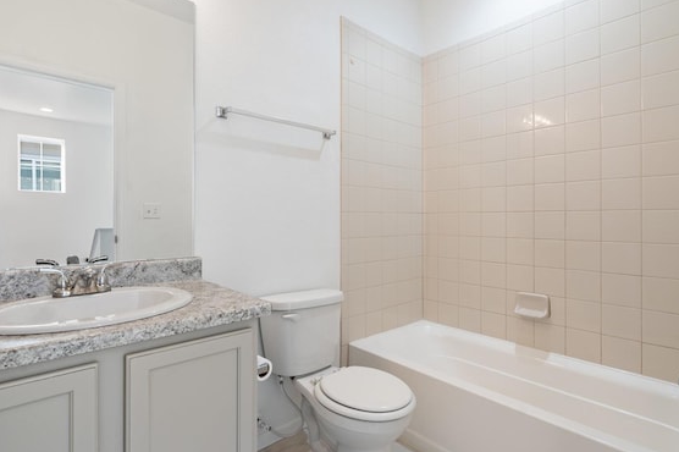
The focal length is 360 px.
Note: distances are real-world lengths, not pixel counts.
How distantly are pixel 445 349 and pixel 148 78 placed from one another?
7.20 feet

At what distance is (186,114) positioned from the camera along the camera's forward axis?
1457 millimetres

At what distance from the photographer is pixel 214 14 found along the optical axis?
1.54 metres

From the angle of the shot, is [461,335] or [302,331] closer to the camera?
[302,331]

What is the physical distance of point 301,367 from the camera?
1.63m

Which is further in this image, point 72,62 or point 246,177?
point 246,177

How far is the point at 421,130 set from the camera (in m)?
2.55

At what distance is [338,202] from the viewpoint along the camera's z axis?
2.05m

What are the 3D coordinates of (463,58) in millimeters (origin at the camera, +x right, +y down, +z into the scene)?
(797, -1082, 2341)

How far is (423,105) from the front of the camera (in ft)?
8.40

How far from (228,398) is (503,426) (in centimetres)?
114

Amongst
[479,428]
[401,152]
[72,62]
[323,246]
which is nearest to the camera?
[72,62]

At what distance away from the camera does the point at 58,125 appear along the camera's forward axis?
1.18 meters

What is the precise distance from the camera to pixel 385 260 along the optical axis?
2.29 meters

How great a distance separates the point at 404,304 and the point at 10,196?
81.5 inches

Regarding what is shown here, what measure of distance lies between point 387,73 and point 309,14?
25.2 inches

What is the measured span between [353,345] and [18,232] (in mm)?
1600

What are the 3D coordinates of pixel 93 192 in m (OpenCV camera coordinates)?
(-0.88, -0.12, 1.26)

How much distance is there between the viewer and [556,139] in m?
1.95

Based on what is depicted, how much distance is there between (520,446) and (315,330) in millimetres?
942

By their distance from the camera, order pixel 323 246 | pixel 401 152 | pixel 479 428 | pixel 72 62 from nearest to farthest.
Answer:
pixel 72 62
pixel 479 428
pixel 323 246
pixel 401 152

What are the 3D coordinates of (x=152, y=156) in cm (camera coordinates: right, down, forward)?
(-74, -27, 139)

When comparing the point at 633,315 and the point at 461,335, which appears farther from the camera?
the point at 461,335
